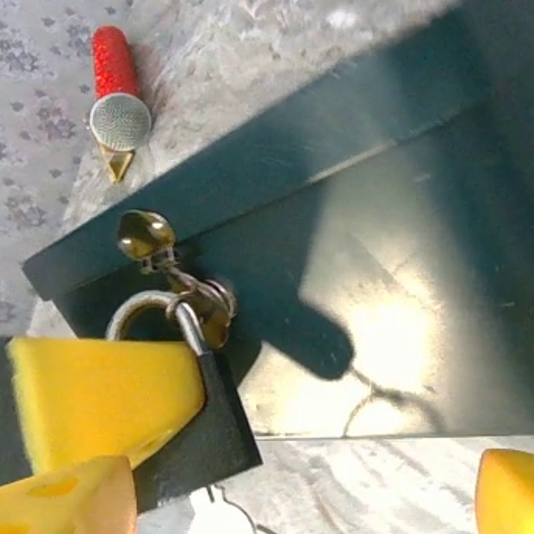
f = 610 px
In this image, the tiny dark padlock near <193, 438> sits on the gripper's left.
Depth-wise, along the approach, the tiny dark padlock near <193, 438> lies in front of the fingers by 4 centimetres.
